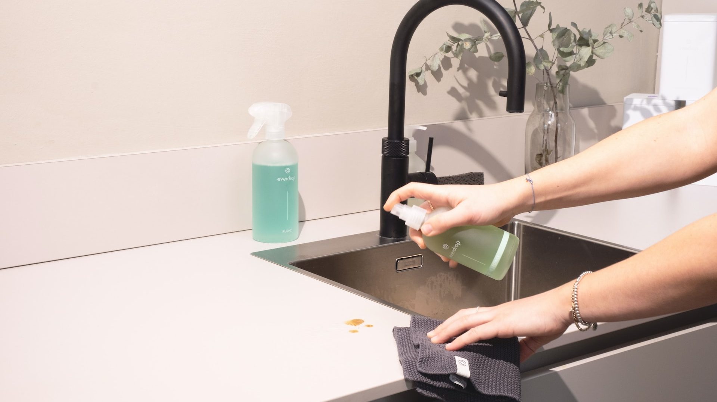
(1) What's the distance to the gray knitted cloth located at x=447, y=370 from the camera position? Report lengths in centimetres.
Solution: 117.0 cm
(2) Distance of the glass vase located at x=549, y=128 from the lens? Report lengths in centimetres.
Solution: 191.1 cm
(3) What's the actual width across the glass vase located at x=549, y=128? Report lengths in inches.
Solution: 3.7 in
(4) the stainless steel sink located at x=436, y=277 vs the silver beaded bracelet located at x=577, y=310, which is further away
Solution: the stainless steel sink
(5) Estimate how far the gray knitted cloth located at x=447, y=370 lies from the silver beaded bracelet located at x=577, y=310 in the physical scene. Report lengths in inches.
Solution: 6.8 in
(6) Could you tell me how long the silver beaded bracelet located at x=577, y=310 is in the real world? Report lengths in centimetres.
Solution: 6.8 cm
